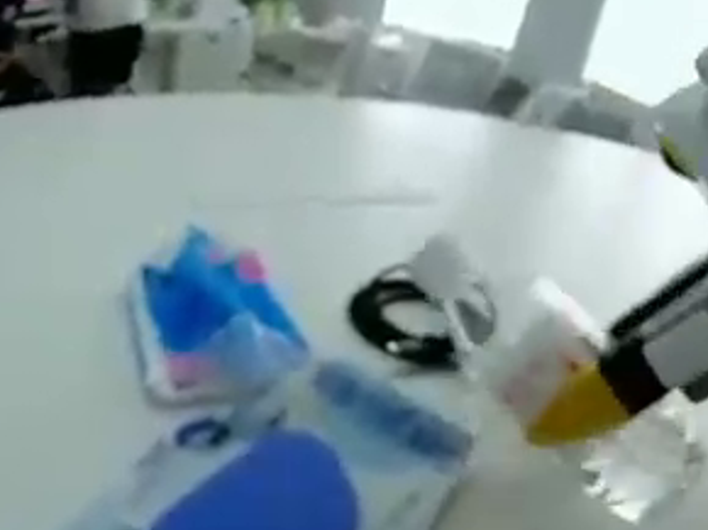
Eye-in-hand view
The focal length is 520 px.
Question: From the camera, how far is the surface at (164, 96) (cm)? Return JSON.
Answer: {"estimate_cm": 97.4}

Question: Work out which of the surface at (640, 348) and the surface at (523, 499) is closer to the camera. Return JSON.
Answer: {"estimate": "surface at (640, 348)"}

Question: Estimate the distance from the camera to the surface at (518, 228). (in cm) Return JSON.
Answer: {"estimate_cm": 60.9}

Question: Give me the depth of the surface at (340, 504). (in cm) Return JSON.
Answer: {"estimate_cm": 21.8}

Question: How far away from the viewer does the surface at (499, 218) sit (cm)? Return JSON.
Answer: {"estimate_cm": 62.8}

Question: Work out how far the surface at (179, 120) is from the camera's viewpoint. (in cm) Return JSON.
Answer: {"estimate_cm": 80.3}

